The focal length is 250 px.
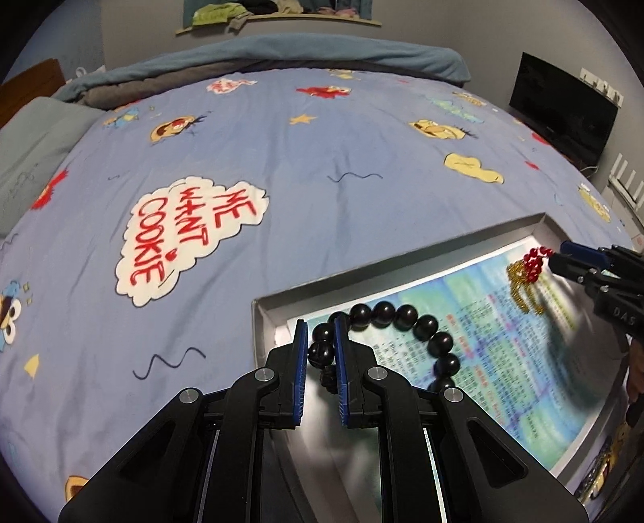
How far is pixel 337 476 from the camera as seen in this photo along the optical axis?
96 mm

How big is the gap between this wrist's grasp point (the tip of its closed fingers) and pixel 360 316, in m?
0.028

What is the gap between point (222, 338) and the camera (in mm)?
142

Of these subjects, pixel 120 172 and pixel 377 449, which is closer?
pixel 377 449

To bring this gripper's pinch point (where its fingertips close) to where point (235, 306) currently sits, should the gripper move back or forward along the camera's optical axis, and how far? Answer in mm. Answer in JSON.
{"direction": "forward", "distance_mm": 26}

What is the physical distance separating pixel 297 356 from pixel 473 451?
0.224 ft

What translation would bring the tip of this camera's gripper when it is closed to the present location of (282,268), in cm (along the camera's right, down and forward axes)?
(-2.8, -3.3, 4.7)

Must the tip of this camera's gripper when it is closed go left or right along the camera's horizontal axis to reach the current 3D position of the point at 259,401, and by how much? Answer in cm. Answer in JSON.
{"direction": "left", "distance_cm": 1.9}

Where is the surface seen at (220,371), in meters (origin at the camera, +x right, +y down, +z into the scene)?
(-0.060, 0.063, 0.129)

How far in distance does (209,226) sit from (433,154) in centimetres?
29.7

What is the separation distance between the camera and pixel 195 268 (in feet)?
0.562

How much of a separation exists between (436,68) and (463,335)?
44.92 inches

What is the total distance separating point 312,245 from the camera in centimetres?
19.0

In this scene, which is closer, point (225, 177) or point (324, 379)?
point (324, 379)

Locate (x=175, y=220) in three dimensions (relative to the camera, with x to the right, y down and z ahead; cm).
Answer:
(-13.7, -4.3, 20.1)

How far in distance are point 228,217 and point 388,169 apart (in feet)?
0.594

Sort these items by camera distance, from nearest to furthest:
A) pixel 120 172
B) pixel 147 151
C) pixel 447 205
pixel 447 205, pixel 120 172, pixel 147 151

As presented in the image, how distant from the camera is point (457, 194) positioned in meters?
0.240

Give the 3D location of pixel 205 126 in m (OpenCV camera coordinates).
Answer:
(-0.200, -0.240, 0.343)

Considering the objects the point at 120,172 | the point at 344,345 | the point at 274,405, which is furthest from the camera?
the point at 120,172

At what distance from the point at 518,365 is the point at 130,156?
55.7 cm

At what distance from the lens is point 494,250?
0.185m

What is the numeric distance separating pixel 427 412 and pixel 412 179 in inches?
9.73

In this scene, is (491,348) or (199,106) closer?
(491,348)

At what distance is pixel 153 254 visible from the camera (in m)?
0.176

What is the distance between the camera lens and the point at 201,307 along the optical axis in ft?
0.503

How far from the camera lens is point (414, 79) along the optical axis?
709 mm
